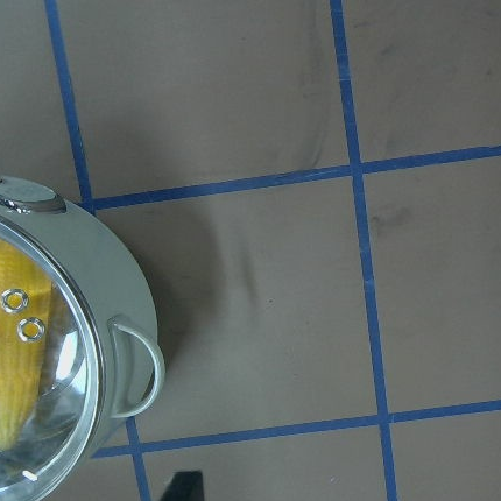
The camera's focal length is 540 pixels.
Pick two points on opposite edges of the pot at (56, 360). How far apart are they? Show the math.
Real size ≈ 21.4 cm
Opposite edges: (56, 193), (56, 486)
Size in pixels = 486 − 193 = 293 px
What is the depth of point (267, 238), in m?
0.49
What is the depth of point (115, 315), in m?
0.40
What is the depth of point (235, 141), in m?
0.47
